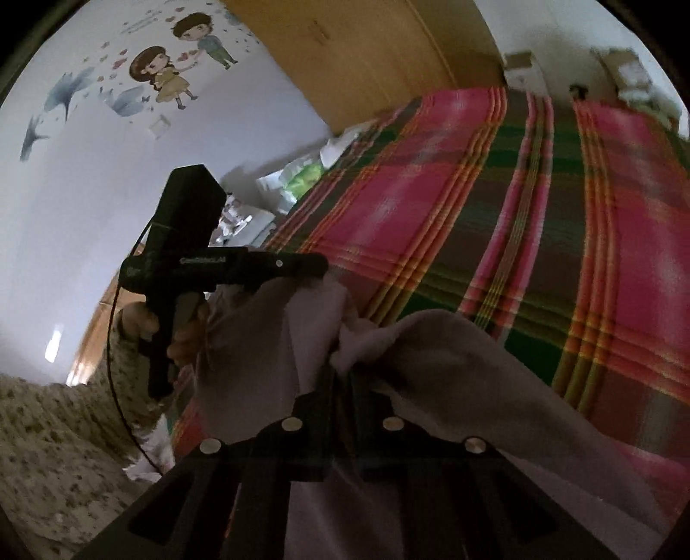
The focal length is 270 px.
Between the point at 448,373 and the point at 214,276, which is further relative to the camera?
the point at 214,276

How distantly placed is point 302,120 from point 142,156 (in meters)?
0.819

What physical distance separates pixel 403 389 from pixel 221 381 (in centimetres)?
17.5

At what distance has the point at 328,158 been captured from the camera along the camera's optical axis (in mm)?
665

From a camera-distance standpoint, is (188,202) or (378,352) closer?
(378,352)

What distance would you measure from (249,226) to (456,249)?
78.9cm

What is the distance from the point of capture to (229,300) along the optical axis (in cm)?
28.9

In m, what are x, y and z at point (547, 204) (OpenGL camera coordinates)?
(0.169, 0.080, -0.157)

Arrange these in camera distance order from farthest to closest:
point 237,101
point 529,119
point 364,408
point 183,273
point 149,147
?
point 237,101 → point 149,147 → point 529,119 → point 183,273 → point 364,408

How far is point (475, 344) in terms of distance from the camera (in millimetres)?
125

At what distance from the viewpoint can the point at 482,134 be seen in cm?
25.1

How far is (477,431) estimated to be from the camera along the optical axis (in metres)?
0.107

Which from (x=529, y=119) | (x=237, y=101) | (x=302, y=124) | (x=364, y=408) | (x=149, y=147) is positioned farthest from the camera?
(x=302, y=124)

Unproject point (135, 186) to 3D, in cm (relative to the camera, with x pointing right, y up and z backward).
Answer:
(-92.3, 51.8, -82.4)

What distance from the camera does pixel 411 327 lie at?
0.444ft

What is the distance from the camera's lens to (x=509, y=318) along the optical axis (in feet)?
0.457

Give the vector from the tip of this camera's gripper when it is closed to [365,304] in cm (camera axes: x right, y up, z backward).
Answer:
(1.7, 3.5, -8.2)

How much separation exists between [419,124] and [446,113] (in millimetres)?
50

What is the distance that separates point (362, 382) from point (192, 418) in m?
0.258

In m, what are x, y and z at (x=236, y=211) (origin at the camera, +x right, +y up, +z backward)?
(-0.399, 0.346, -0.907)

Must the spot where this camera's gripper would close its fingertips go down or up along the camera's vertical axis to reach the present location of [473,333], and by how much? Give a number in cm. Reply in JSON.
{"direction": "up", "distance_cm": 2.0}

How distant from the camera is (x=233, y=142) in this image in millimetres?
1006

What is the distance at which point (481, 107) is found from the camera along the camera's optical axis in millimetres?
280

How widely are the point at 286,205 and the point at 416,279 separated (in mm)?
679

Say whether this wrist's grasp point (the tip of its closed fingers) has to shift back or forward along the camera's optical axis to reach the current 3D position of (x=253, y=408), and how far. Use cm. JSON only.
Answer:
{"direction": "forward", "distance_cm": 6.1}

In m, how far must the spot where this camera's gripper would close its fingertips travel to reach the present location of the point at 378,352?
0.021

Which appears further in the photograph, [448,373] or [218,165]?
[218,165]
